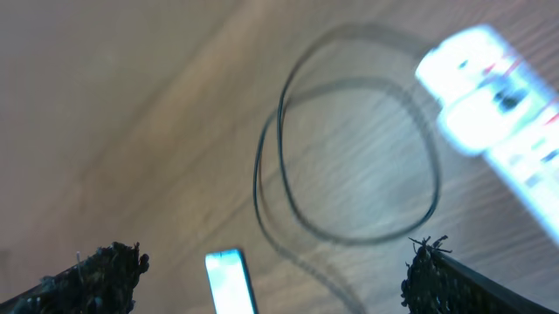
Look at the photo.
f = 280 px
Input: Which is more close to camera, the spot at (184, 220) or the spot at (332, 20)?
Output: The spot at (332, 20)
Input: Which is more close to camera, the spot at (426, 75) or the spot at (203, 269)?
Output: The spot at (426, 75)
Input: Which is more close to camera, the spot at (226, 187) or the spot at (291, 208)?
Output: The spot at (291, 208)
